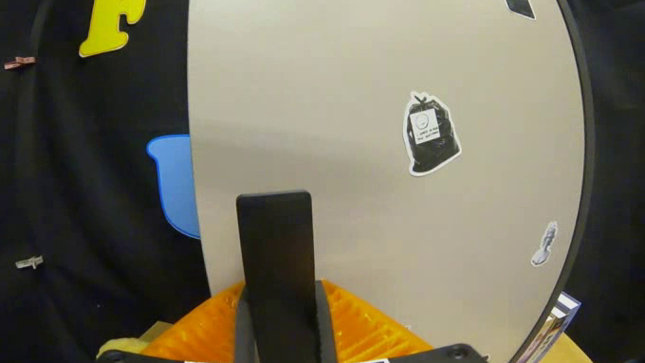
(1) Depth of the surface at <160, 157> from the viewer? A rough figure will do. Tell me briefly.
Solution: Roughly 26 inches.
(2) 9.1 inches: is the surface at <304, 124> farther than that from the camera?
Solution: No.
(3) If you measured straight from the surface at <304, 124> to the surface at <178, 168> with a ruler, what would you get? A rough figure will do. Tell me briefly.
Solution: Around 24 inches.
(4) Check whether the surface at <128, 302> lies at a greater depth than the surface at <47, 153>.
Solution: Yes.
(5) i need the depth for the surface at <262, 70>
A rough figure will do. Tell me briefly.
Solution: Looks like 6 inches.
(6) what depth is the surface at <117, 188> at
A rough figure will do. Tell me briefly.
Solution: Roughly 26 inches.
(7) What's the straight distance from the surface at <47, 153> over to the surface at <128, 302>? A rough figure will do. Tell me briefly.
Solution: They're about 21 inches apart.
